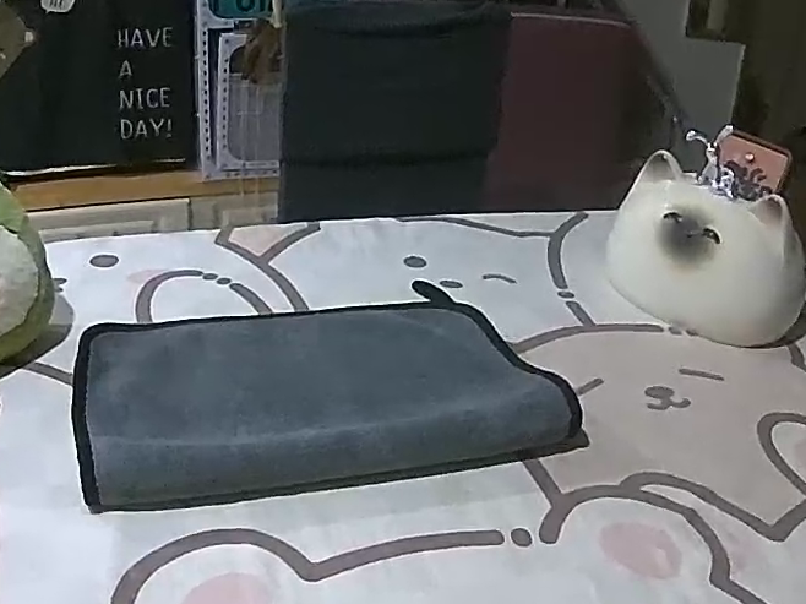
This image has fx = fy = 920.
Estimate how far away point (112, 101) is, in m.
2.118
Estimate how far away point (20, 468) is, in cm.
50.9
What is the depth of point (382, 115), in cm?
136.1
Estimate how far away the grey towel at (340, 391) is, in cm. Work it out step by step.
Actual size ≈ 29.4 cm
Endpoints: (73, 425), (534, 367)
Size in pixels = √((534 - 73)² + (425 - 367)²) = 465 px
Distance = focal length · actual size / size in pixels = 920 · 29.4 / 465 = 58.2 cm
